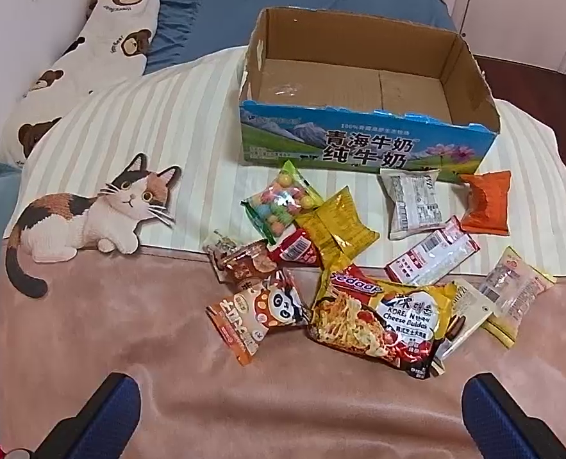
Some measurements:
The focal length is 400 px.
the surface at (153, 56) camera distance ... 135 centimetres.
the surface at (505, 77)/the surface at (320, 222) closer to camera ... The surface at (320, 222).
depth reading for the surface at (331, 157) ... 57 centimetres.
